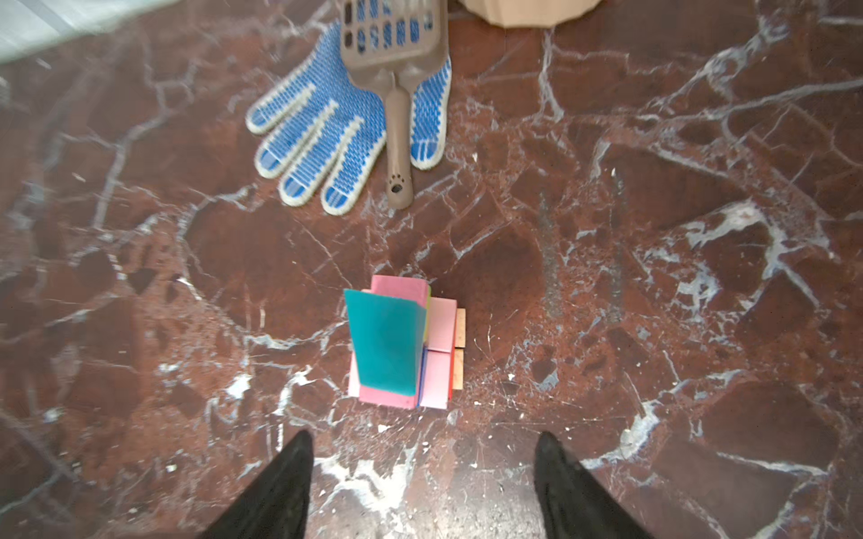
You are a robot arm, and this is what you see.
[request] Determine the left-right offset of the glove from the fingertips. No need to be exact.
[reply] Close to 3 inches left.
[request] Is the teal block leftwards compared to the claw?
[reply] yep
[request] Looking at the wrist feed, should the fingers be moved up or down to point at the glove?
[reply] Up.
